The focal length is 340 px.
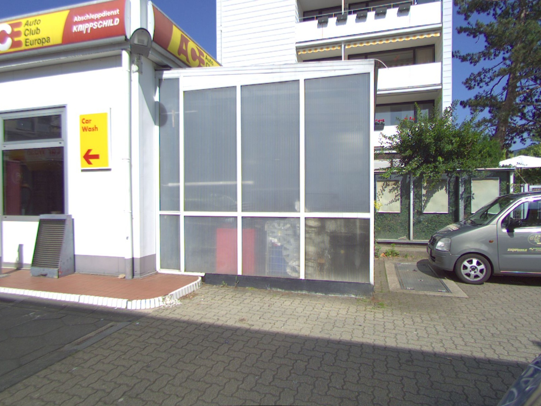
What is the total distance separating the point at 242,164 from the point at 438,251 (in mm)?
3953

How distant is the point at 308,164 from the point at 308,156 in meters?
0.12

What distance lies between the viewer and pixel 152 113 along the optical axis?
19.0ft

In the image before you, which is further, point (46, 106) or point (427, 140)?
point (427, 140)

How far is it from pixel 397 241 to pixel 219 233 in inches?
212

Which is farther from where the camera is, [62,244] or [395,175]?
[395,175]

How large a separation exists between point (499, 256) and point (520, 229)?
1.81 ft

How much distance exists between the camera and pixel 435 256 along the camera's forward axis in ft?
21.1

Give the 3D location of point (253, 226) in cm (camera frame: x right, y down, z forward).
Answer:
(-28, 37, 549)

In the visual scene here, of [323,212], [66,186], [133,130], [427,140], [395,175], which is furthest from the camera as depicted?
[395,175]

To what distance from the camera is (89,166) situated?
595 centimetres

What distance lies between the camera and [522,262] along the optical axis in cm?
570

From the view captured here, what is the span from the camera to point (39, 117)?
6080 millimetres

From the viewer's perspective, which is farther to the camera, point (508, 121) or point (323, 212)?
point (508, 121)

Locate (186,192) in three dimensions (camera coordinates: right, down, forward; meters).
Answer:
(-1.43, -0.18, 5.76)

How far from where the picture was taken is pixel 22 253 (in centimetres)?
625

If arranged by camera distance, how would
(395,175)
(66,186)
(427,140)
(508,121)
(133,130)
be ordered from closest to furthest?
(133,130)
(66,186)
(427,140)
(395,175)
(508,121)

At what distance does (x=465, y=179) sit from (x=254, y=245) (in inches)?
238

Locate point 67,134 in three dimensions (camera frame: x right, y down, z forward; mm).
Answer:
(-3519, -1138, 5809)

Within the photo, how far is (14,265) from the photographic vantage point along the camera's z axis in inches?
248

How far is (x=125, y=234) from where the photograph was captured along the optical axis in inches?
212

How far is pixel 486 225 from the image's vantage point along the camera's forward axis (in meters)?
5.94

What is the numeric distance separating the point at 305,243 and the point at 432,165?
16.9ft
